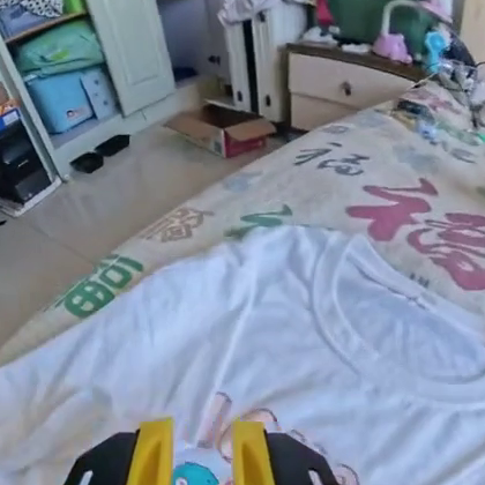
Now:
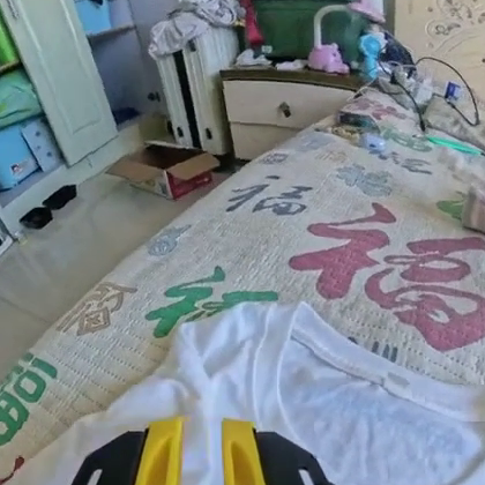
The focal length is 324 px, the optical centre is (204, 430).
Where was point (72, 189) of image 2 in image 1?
[125, 139]
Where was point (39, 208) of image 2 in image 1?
[91, 153]
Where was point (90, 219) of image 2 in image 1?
[139, 170]
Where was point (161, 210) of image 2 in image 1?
[213, 166]
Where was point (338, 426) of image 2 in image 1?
[380, 323]
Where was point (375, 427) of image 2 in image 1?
[409, 328]
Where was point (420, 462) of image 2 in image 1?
[443, 359]
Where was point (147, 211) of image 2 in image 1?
[198, 167]
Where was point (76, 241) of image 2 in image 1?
[127, 188]
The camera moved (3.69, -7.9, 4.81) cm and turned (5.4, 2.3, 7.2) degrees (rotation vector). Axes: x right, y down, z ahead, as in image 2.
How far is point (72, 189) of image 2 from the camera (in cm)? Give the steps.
Same point in image 1: (125, 139)
Lens distortion: too large to triangulate
Depth ≈ 133.7 cm
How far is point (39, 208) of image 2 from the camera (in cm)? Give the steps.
Same point in image 1: (91, 153)
Lens distortion: too large to triangulate
Depth ≈ 129.9 cm
